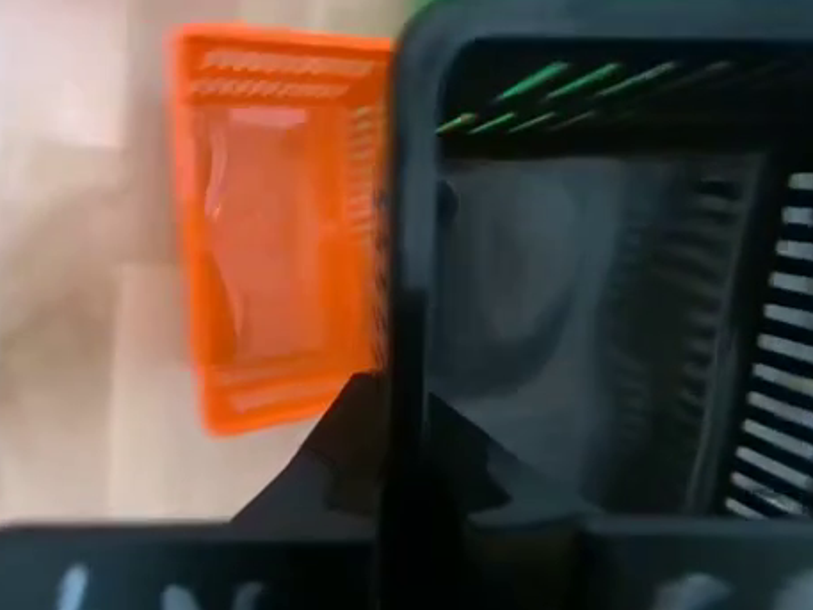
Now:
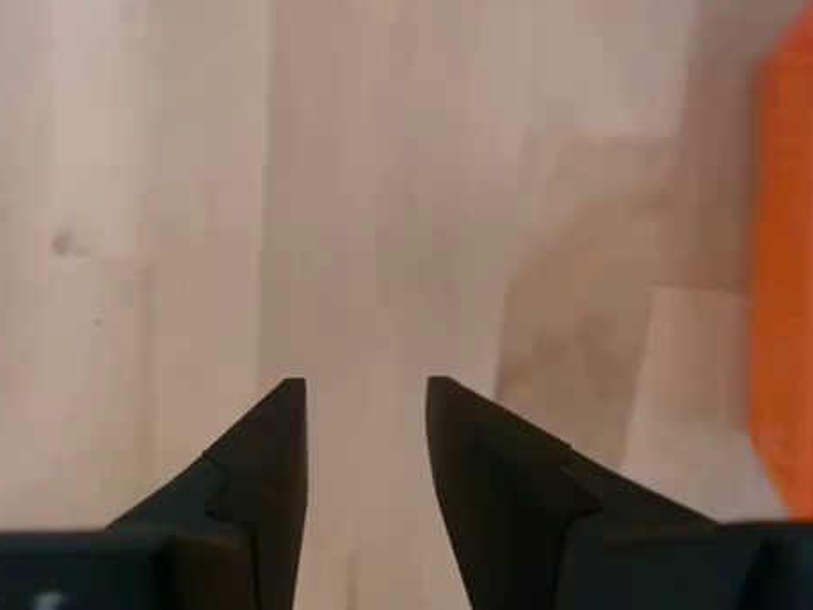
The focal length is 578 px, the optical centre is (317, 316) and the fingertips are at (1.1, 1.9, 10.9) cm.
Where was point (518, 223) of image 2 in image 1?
out of view
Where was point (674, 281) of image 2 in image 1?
[132, 258]
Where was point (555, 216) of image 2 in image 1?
[32, 206]
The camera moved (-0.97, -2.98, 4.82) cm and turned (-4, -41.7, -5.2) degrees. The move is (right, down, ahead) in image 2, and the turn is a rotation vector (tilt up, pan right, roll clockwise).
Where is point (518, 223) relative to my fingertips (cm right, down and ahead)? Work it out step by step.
Same point in image 1: out of view, so can't triangulate
Estimated depth ~ 19.8 cm
Right of the camera = (x - centre x) * depth / focal length = (518 - 317) * 19.8 / 578 = 6.9 cm
Down from the camera = (y - centre y) * depth / focal length = (223 - 316) * 19.8 / 578 = -3.2 cm
Offset = (right, down, depth) - fingertips = (6.9, -3.2, 19.8) - (1.1, 1.9, 10.9) = (5.8, -5.1, 8.9) cm
Between the fingers? no
